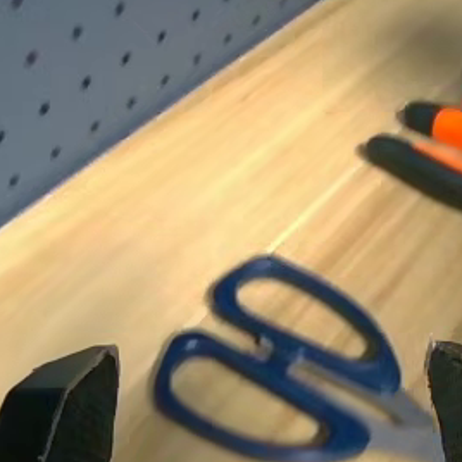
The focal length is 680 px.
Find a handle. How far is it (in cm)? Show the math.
Location: (343, 435)
Edge pixels: (156, 370), (367, 444)
Apparent span = sqrt((367 - 156)^2 + (444 - 370)^2) = 224 px
True span: about 8.0 cm
Distance from the camera = focal length * true span / apparent span = 680 * 8.0 / 224 = 24.3 cm
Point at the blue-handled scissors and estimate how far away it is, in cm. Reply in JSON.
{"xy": [283, 355], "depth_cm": 25.8}
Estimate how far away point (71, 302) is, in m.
0.278
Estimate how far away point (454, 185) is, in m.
0.301
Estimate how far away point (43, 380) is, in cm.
8.4
